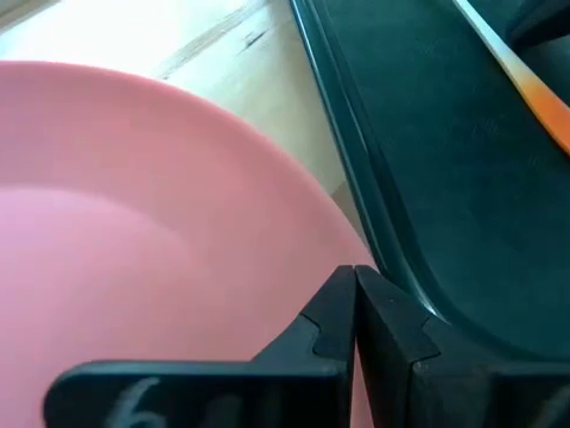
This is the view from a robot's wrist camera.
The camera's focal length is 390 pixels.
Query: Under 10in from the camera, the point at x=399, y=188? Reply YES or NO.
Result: YES
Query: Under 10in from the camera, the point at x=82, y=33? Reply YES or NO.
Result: YES
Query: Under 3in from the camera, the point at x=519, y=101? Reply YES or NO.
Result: NO
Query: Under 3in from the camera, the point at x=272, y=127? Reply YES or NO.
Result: NO
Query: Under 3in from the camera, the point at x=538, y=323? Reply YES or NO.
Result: NO
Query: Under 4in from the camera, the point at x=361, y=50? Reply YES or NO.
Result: NO
